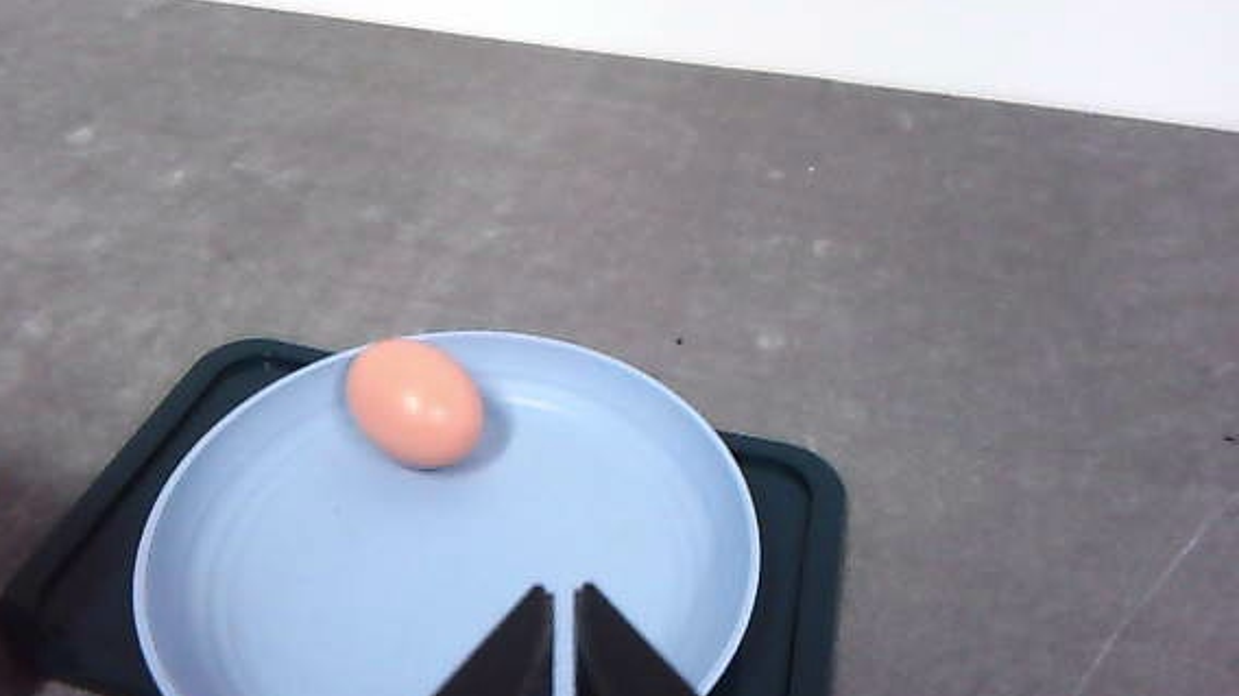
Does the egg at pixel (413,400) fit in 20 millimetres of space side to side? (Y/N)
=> N
